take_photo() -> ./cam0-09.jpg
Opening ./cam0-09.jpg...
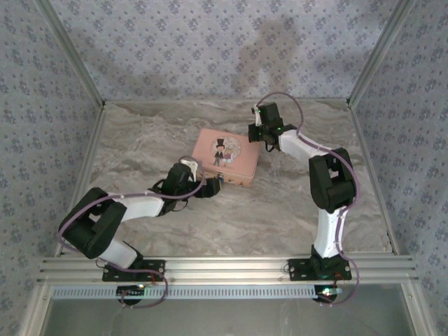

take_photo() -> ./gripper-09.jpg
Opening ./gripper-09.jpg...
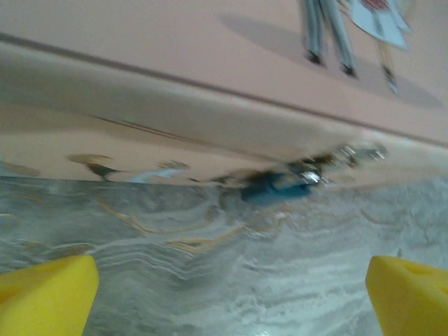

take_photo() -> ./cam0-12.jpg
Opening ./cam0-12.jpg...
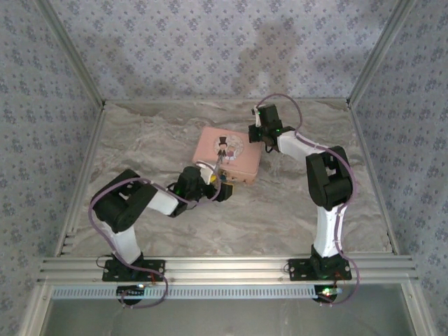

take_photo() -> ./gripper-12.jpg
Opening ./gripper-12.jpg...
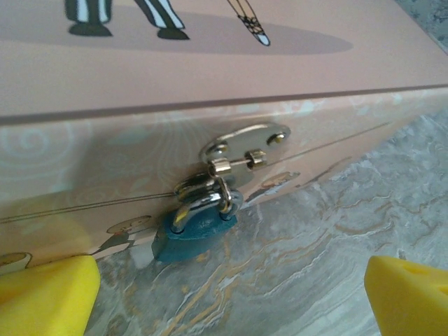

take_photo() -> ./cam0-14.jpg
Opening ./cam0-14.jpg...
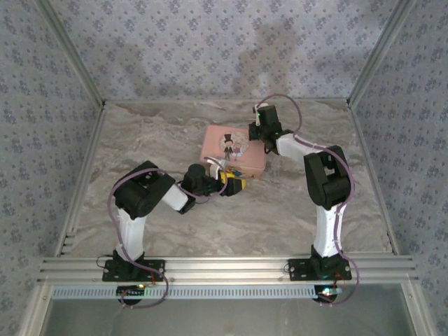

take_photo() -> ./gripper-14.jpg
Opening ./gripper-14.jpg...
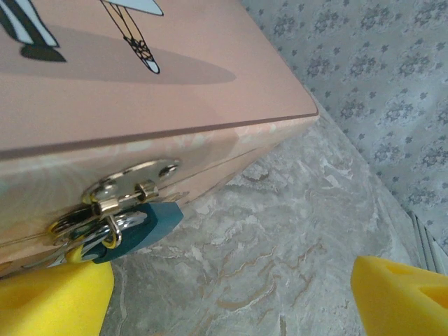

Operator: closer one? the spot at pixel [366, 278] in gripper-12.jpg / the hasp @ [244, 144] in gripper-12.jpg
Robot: the hasp @ [244, 144] in gripper-12.jpg
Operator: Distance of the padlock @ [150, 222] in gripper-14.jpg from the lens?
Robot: 7.6 cm
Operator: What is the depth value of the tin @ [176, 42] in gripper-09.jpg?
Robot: 5.5 cm
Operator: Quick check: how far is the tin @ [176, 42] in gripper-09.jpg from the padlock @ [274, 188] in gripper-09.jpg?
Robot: 8.3 cm
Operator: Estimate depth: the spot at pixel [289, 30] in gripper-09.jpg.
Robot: 7.5 cm
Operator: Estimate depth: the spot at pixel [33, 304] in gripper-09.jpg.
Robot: 6.5 cm
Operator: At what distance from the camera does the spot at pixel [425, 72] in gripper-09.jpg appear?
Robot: 11.4 cm
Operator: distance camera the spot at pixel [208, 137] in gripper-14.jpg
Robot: 7.1 cm
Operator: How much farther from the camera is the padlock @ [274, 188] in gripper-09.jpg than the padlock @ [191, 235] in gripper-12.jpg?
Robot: 3.6 cm
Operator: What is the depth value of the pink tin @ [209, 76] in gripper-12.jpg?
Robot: 5.5 cm
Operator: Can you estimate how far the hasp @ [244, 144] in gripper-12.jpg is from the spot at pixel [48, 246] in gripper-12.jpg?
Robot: 5.8 cm
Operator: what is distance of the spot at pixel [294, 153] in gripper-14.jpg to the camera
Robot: 31.9 cm
